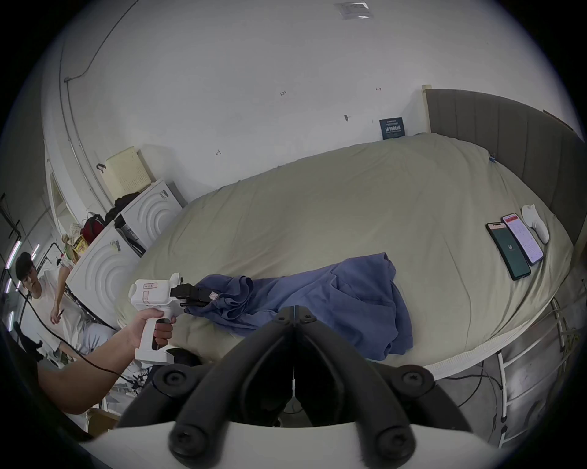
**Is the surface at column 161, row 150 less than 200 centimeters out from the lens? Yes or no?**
yes

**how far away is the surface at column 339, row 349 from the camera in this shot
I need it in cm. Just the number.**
6.3

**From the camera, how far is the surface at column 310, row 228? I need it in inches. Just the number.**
18.7

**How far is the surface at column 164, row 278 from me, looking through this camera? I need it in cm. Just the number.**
57.2

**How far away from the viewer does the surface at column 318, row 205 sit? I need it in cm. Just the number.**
55.2

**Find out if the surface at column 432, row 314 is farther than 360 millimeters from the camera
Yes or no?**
no

